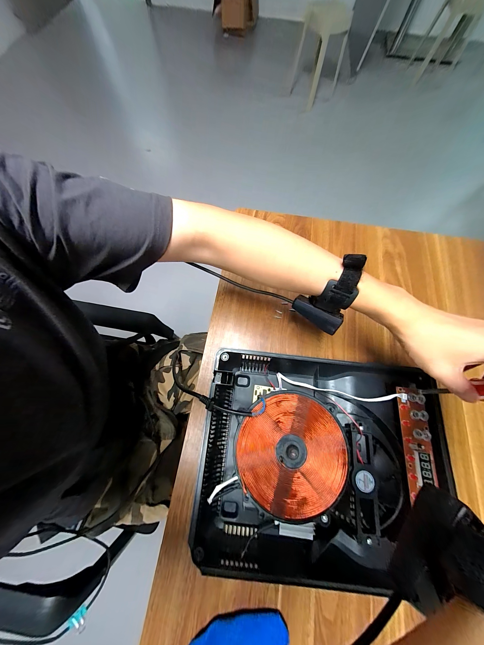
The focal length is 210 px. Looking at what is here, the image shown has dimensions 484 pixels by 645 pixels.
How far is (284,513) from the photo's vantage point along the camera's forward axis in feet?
0.873

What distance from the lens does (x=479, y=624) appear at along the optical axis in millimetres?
91

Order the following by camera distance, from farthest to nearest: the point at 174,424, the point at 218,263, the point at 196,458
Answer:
the point at 174,424, the point at 196,458, the point at 218,263

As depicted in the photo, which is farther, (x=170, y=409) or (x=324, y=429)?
(x=170, y=409)

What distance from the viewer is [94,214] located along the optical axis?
0.195 metres

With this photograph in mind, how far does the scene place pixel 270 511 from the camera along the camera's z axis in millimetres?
266

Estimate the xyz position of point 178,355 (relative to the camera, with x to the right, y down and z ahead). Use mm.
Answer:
(-137, 70, 444)

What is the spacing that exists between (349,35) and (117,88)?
164.4 centimetres

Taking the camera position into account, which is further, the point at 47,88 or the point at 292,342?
the point at 47,88

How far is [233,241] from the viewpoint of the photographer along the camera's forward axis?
0.765 ft

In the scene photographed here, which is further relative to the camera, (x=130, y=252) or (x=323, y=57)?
(x=323, y=57)

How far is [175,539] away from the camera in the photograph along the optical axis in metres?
0.297

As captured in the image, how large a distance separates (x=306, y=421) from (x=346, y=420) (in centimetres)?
7.8

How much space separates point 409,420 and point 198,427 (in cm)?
32.4

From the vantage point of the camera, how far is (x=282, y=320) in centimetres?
40.6

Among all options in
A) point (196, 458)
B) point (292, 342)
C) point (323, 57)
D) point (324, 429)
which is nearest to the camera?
point (324, 429)

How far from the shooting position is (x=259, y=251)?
23.5 centimetres

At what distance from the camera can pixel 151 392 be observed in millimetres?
441

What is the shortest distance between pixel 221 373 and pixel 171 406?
21.2cm

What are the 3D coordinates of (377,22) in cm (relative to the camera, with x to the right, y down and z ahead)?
(86.3, -191.7, 131.8)

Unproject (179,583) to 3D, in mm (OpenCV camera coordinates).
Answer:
(-86, 358, 283)

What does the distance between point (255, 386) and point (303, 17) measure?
2.870 m

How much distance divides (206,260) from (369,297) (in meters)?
0.197
